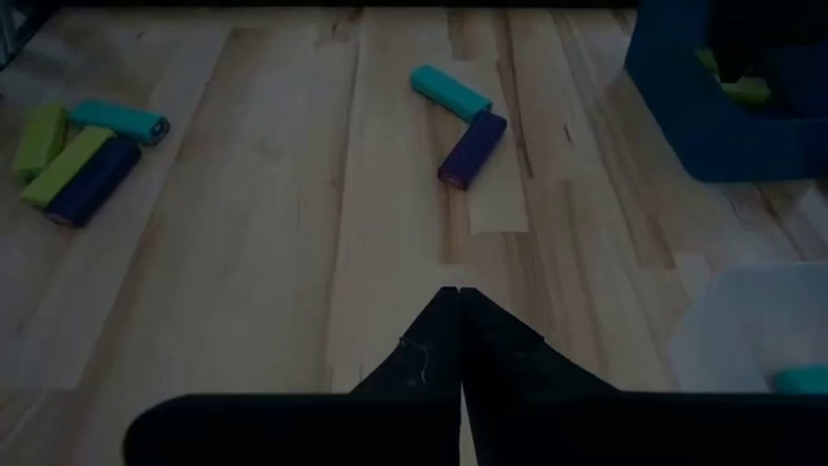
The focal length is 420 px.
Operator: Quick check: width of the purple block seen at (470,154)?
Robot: 0.024m
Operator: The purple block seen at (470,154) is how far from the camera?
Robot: 0.317m
